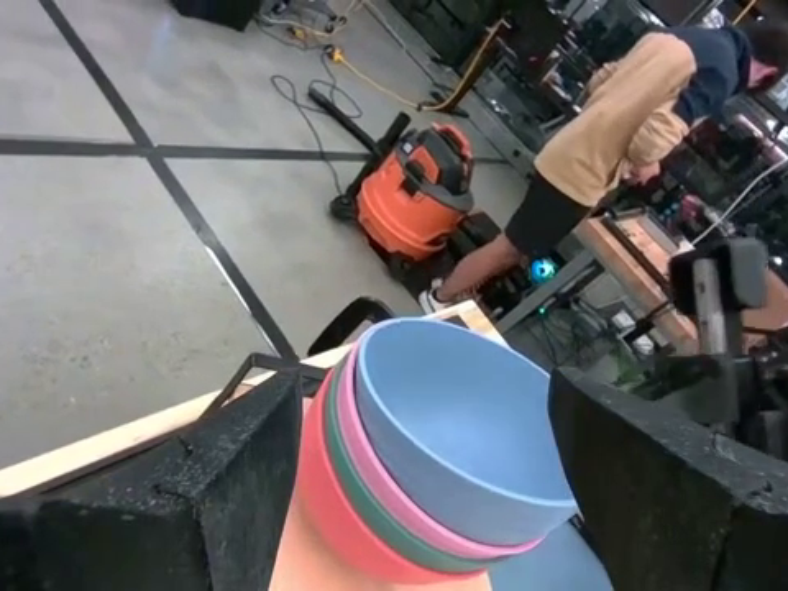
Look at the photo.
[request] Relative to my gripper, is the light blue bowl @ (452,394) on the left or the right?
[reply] The light blue bowl @ (452,394) lies to the gripper's right.
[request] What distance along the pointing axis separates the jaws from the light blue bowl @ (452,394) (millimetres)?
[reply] The along-axis distance from the fingertips to the light blue bowl @ (452,394) works out to 198 mm.
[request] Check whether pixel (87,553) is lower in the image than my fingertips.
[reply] Yes.
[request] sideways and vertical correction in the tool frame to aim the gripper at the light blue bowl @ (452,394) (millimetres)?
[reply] To line the gripper up with the light blue bowl @ (452,394) in its own frame, it should move 35 mm right and 115 mm down.
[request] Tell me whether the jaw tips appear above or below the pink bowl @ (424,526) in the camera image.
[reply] In the camera image, the jaw tips are above the pink bowl @ (424,526).
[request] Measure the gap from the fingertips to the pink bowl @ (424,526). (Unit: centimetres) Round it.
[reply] The distance from the fingertips to the pink bowl @ (424,526) is 16 cm.
